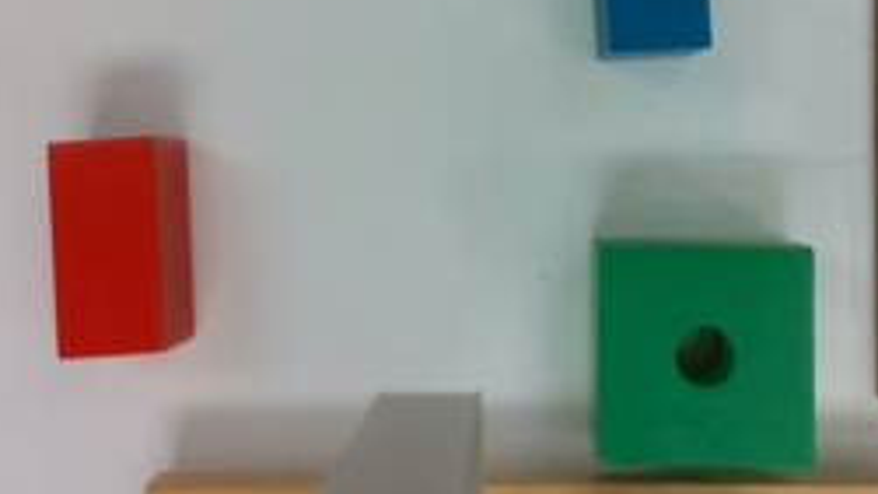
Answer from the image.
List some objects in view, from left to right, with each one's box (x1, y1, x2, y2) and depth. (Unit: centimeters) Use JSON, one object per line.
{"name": "red block", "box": [49, 137, 196, 357], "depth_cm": 29.7}
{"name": "green block", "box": [598, 242, 815, 469], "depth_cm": 30.8}

